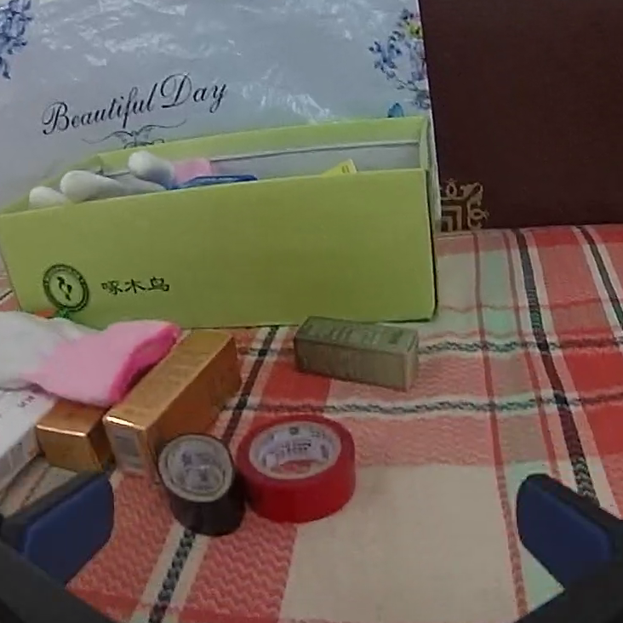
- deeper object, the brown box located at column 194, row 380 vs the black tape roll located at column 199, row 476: the brown box
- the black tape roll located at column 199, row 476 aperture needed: 2.8cm
